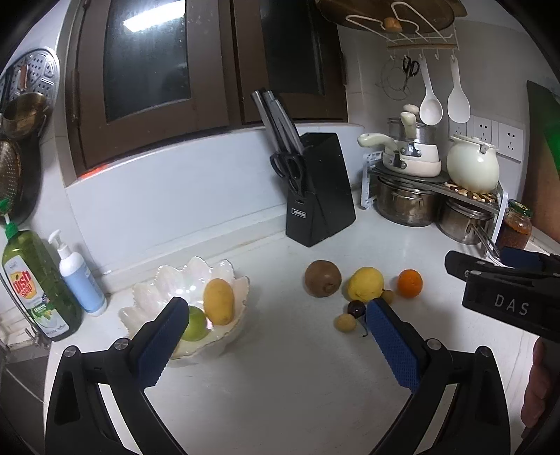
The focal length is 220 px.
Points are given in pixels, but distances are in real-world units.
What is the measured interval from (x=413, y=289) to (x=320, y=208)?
0.782 ft

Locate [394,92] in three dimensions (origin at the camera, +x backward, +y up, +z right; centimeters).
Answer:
(-46.1, 43.4, 34.9)

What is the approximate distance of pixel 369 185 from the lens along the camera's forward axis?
55.4 cm

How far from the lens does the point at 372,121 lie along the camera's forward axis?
1.798 feet

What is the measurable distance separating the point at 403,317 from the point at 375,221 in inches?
12.86

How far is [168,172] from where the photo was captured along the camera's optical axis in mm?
359

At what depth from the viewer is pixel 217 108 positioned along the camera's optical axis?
1.201ft

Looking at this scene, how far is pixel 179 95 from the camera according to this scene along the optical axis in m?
0.333

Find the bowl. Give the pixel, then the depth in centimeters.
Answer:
(167, 291), 32.0 centimeters

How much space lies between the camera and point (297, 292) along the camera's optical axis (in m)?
0.346

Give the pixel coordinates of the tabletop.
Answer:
[298,368]

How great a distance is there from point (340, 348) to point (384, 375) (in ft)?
0.229

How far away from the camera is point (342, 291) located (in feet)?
1.103

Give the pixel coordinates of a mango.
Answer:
[218,300]

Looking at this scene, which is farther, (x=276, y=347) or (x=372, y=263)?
(x=372, y=263)

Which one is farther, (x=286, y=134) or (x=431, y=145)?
(x=431, y=145)

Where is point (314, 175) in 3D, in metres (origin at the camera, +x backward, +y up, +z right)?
(-0.382, 0.116, 0.070)

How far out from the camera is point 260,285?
14.52 inches

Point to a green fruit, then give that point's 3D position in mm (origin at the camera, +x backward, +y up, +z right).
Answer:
[193, 327], at (-243, -115, -107)

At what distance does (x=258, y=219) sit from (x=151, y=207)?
0.239m

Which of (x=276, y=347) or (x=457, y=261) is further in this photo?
(x=276, y=347)
